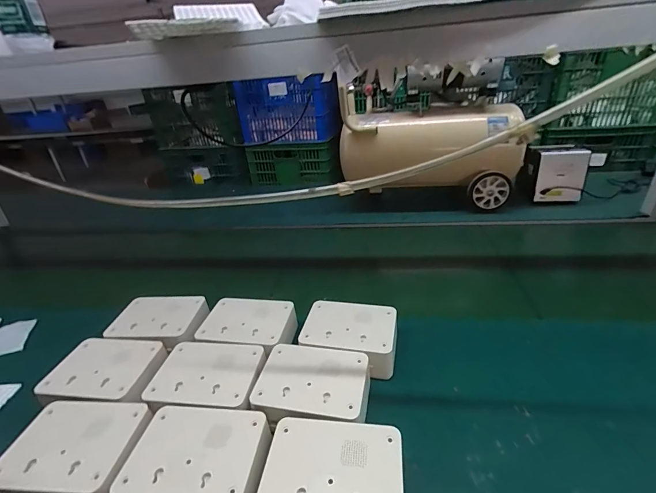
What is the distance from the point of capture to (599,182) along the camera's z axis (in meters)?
1.060

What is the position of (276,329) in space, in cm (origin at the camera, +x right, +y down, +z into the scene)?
(-7.9, 12.6, 52.0)

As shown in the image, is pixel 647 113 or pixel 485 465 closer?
pixel 485 465

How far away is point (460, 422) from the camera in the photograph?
1.384 feet

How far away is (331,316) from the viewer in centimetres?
53.8

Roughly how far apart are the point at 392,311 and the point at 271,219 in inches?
23.54

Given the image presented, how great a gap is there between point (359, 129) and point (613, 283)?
0.693m

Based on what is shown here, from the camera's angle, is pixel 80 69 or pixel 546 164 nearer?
pixel 80 69

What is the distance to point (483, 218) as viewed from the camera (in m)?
0.919

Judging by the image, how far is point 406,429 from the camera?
42.3 centimetres

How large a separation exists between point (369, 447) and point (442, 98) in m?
0.947

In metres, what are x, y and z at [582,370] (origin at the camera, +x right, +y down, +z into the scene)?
(0.357, 0.174, 0.477)

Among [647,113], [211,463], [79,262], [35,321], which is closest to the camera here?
[211,463]

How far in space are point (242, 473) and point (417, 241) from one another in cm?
75.0

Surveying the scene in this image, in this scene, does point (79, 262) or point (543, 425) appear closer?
point (543, 425)

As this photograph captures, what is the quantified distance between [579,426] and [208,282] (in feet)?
2.485

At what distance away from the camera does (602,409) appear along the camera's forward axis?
0.429 m

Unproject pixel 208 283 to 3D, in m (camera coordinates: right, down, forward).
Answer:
(-0.300, 0.092, 0.851)

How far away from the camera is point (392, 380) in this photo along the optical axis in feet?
1.592

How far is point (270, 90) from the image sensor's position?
1552 millimetres

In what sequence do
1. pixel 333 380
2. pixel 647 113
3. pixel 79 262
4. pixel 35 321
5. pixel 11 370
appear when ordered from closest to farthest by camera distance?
pixel 333 380 < pixel 11 370 < pixel 35 321 < pixel 79 262 < pixel 647 113

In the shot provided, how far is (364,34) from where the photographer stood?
421 mm

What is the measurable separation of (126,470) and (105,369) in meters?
0.174
